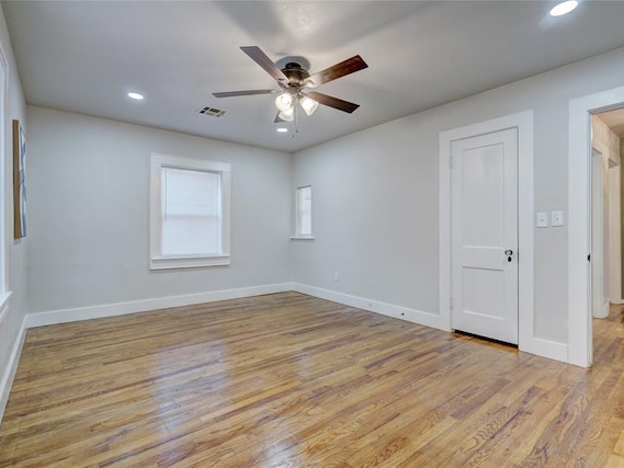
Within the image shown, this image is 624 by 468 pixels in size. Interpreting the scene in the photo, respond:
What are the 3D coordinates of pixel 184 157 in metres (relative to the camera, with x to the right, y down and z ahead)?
(-1.92, -1.15, 4.81)

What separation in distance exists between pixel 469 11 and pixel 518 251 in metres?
2.15

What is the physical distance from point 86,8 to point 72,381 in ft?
8.66

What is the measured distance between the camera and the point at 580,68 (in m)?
2.86

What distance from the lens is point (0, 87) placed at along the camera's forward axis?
2088mm

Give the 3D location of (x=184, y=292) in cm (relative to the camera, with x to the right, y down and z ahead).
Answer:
(-193, 88, 483)

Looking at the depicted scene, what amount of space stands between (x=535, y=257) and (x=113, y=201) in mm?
4884

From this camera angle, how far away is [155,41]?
242 centimetres

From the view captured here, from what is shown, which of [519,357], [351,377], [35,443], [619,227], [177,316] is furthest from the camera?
[619,227]

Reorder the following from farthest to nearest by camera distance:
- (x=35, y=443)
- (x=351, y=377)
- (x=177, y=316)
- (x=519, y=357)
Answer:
(x=177, y=316)
(x=519, y=357)
(x=351, y=377)
(x=35, y=443)

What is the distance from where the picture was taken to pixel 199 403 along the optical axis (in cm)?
214

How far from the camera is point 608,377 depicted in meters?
2.64

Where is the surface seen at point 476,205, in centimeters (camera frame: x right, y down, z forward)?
(174, -30, 354)

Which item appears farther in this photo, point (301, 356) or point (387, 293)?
point (387, 293)

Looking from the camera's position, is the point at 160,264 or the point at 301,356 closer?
the point at 301,356

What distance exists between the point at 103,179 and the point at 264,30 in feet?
10.2

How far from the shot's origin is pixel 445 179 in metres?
3.77

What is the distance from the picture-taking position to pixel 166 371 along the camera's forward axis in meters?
2.62

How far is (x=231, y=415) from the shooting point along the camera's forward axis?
201cm

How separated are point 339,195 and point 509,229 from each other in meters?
2.45

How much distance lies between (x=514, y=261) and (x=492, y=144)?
3.93 feet

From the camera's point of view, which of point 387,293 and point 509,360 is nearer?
point 509,360

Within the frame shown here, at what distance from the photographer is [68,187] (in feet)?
12.8
